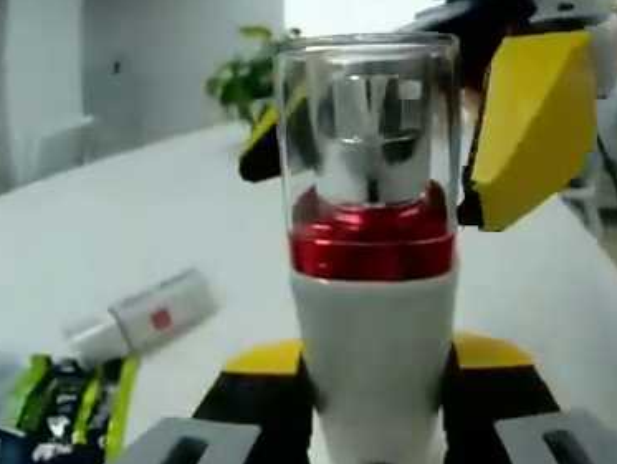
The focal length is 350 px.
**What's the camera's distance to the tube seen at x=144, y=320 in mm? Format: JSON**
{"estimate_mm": 218}

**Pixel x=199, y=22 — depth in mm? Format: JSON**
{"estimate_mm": 2315}

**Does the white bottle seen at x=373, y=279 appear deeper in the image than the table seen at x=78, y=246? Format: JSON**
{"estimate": false}

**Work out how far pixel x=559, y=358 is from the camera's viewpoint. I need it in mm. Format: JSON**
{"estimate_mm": 167}

